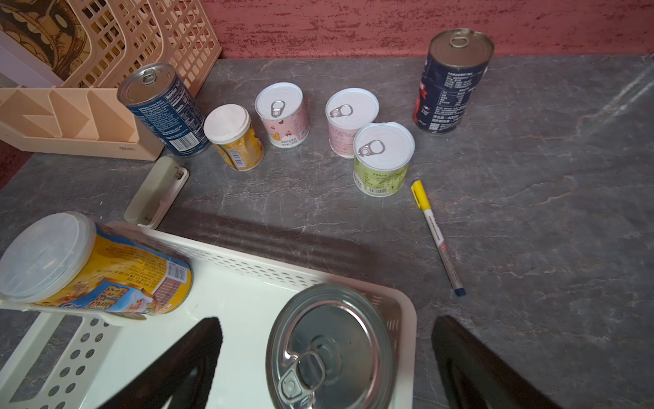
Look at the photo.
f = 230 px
The straight-line distance between the gripper tips and the yellow-capped pen is 23.2cm.
The left/right gap between the gripper fingers and the metal-topped can measures 0.6cm right.
In the wrist camera frame, the gripper points at the metal-topped can by going down.
